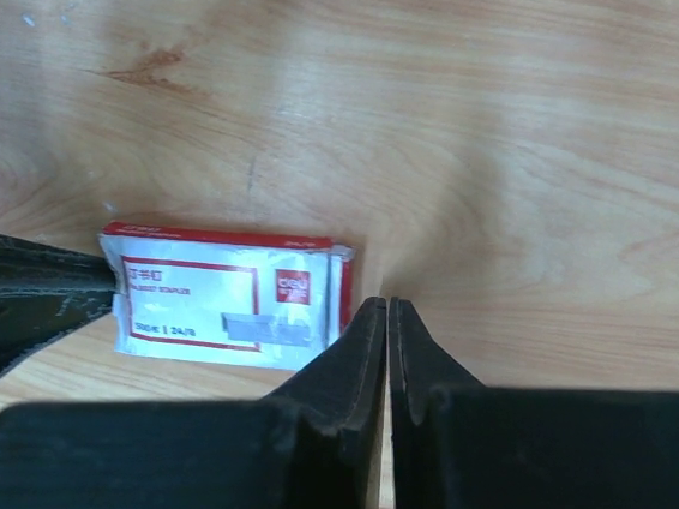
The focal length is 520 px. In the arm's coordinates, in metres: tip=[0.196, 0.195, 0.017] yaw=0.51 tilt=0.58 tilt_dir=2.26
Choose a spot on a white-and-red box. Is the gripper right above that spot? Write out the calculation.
White-and-red box: at (232, 298)
Going straight down, the gripper lands at: (370, 304)
Gap right in the image ≈ -0.038 m
Gap up in the image ≈ 0.006 m
Image right, in the arm's axes = (cos(yaw), sin(yaw)) = (cos(0.51), sin(0.51)) = (0.873, 0.488)
Image up, in the arm's axes = (-sin(yaw), cos(yaw)) = (-0.488, 0.873)
Move = gap right × image right + gap up × image up = -0.038 × (0.873, 0.488) + 0.006 × (-0.488, 0.873) = (-0.036, -0.013) m
New position = tip + move = (0.196, 0.195) + (-0.036, -0.013) = (0.160, 0.182) m
Distance to move = √((-0.036)² + (-0.013)²) = 0.038 m
Lined up (within 0.02 m)? 0.038 ≥ 0.02, so no
